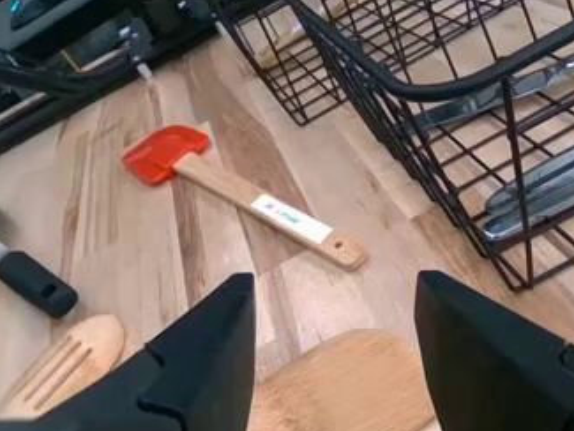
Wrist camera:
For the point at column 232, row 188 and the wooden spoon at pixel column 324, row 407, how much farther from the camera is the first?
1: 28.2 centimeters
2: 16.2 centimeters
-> 2
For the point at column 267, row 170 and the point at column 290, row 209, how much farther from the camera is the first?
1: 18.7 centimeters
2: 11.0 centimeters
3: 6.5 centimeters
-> 3
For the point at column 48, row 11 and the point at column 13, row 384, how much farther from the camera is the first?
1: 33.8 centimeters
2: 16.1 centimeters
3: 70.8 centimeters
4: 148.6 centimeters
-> 3
